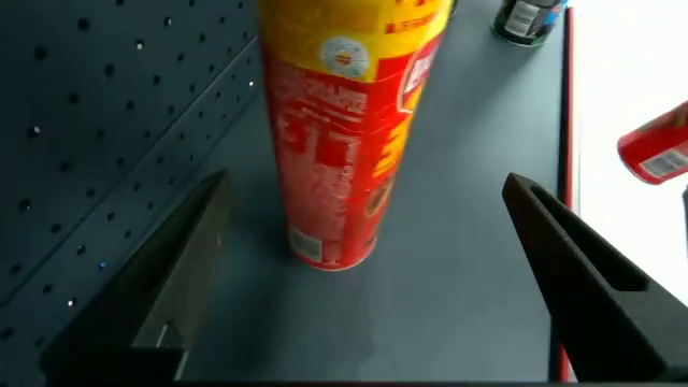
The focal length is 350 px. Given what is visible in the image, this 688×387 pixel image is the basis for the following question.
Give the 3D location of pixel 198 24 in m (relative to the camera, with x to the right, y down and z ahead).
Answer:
(-0.102, -0.124, 0.244)

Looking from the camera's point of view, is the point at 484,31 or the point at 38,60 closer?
the point at 38,60

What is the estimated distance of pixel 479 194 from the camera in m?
0.29

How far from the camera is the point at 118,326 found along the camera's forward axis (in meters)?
0.07

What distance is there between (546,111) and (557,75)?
6.8 cm

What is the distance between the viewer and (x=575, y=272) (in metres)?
0.09

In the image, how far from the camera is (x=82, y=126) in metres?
0.18

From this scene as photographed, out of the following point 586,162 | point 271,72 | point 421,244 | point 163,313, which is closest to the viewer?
point 163,313

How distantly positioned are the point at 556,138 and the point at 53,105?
1.230 feet

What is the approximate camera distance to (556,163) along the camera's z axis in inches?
12.28

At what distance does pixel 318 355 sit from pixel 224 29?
248 millimetres

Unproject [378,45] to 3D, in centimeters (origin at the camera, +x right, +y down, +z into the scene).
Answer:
(1.0, -4.4, 9.9)

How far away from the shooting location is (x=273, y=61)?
0.12 m

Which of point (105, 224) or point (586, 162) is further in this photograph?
point (586, 162)

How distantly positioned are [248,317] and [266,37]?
17.9 cm

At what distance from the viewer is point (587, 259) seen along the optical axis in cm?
8.4

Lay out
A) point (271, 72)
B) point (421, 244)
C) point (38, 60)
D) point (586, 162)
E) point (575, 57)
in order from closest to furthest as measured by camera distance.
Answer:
point (271, 72)
point (38, 60)
point (421, 244)
point (586, 162)
point (575, 57)

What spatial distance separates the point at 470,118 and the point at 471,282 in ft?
0.56

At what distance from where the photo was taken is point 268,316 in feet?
0.76

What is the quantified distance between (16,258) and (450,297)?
0.810ft

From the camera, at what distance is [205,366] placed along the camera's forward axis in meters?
0.21

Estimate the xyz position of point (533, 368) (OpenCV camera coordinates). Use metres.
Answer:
(0.117, 0.103, 0.218)

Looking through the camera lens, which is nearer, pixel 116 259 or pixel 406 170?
pixel 116 259
